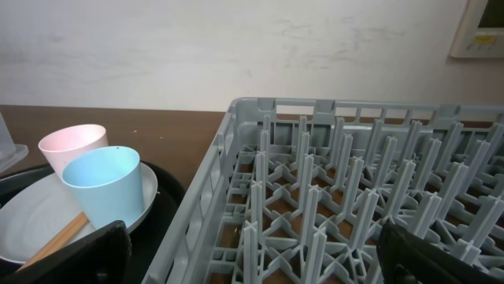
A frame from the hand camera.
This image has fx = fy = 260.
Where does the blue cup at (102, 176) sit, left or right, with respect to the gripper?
Confirmed: left.
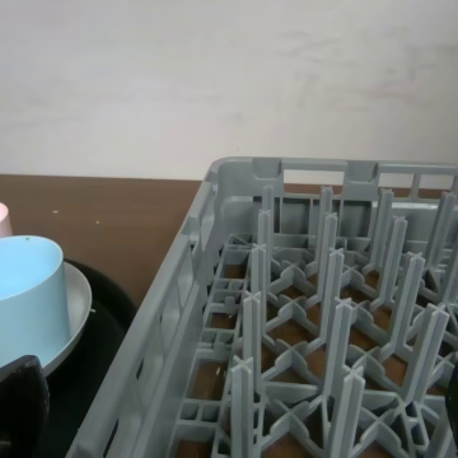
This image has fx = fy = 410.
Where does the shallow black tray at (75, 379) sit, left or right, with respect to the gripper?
Confirmed: left.
